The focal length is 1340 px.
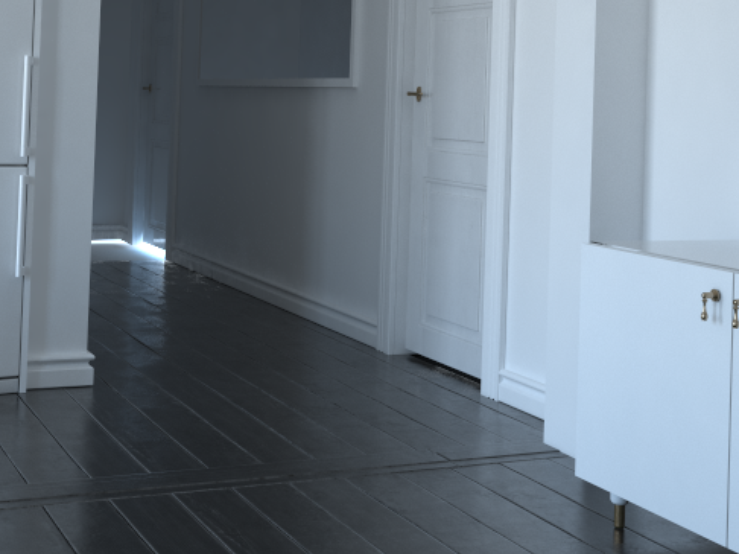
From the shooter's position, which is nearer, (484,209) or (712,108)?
(712,108)

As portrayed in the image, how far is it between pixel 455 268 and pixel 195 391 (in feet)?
3.85

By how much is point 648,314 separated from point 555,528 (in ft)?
2.14

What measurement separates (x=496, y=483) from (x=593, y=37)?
4.48 ft

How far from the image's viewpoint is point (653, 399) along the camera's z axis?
3.34m

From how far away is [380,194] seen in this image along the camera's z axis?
5.98 metres

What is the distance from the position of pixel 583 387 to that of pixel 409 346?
2302mm

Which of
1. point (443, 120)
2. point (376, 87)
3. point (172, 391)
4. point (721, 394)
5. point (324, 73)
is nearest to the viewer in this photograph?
point (721, 394)

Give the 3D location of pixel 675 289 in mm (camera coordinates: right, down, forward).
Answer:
(728, 27, 3239)

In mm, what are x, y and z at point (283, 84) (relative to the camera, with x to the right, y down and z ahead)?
(-450, -1002, 6945)

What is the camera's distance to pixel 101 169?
9.85 m

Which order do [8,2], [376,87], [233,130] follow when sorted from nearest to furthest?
[8,2] → [376,87] → [233,130]

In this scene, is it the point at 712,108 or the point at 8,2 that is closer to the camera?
the point at 712,108

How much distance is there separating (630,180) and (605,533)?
1.16 metres

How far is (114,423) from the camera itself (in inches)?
178

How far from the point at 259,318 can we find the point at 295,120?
40.4 inches

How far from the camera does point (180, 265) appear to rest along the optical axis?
8.63 metres

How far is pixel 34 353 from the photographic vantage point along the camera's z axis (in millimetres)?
4989

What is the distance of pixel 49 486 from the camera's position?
3.81 m

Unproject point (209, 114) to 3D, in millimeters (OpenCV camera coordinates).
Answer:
(-984, -987, 8148)

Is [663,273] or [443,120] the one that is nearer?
[663,273]

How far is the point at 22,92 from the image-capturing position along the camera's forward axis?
15.6 ft

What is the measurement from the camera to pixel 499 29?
495cm
